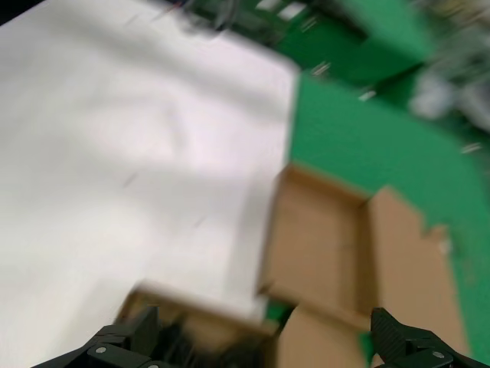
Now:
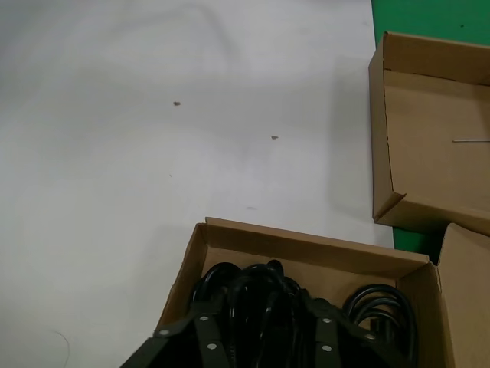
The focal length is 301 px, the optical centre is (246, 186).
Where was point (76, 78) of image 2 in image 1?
[46, 140]
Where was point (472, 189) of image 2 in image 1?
[321, 282]
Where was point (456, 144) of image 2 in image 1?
[319, 248]
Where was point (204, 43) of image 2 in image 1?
[160, 132]
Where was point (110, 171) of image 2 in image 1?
[64, 229]
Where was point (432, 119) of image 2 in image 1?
[308, 227]
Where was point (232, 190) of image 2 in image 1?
[159, 260]
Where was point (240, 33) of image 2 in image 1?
[189, 130]
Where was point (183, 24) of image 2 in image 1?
[146, 111]
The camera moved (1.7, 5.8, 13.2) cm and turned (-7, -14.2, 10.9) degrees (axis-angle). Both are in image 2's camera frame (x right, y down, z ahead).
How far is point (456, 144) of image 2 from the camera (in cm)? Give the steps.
Match in image 1: (319, 248)
Lens distortion: small
With the camera's turn undone = (319, 248) rotated by (7, 14.2, -10.9) degrees = (411, 191)
Parallax in y = 191 − 144 = 47 px
Pixels from centre = 191 − 186 = 5 px
Depth = (focal length × move down − pixels from centre × move ahead) ÷ parallax = (301 × 5.8 − 5 × 13.2) ÷ 47 = (1745.8 − 66) ÷ 47 = 1679.8 ÷ 47 = 35.7 cm
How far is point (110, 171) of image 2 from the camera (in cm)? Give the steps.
Match in image 1: (64, 229)
Lens distortion: small
With the camera's turn undone = (64, 229) rotated by (7, 14.2, -10.9) degrees = (162, 213)
Parallax in x = 162 − 110 = 52 px
Pixels from centre = 162 − 246 = -84 px
Depth = (focal length × move right − pixels from centre × move ahead) ÷ parallax = (301 × 1.7 − (-84) × 13.2) ÷ 52 = (511.7 − (-1108.8)) ÷ 52 = 1620.5 ÷ 52 = 31.2 cm
